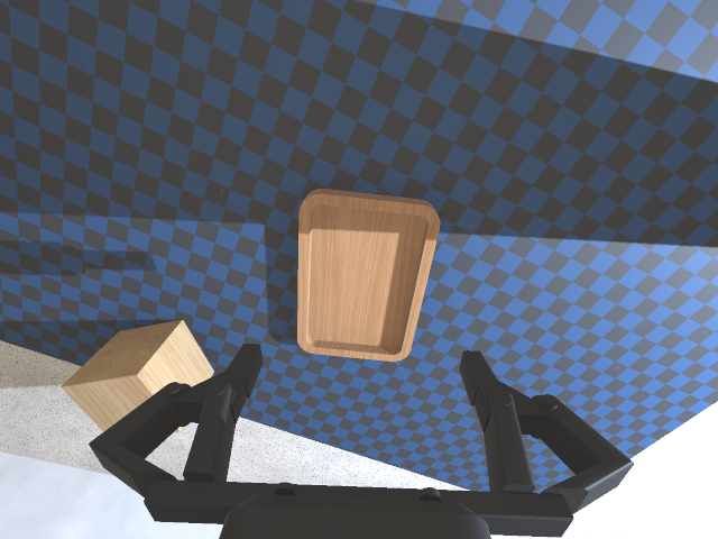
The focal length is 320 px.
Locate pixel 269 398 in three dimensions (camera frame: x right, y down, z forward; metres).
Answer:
(-0.071, 0.102, 0.258)

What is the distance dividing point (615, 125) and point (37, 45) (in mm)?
274

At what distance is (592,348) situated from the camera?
0.224 metres

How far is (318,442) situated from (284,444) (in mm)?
30

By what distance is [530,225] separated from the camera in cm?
18.3

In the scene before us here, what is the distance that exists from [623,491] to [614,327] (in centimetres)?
20.9

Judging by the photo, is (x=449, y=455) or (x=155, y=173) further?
(x=449, y=455)

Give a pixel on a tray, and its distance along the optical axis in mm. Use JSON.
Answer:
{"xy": [362, 272], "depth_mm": 197}

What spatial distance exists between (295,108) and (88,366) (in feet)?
0.644

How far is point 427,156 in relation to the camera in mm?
167

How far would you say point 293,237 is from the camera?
19.1 cm

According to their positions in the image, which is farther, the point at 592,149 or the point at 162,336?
the point at 162,336

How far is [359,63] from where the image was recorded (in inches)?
5.84

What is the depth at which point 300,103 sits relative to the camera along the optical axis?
15.7cm

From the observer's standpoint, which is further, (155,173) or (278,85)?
(155,173)

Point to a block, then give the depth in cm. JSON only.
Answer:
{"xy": [136, 371], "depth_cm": 18.2}

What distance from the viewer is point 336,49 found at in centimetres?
14.6

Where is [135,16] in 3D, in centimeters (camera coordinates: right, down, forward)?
(-9.8, -11.1, 14.2)

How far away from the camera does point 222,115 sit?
160 millimetres
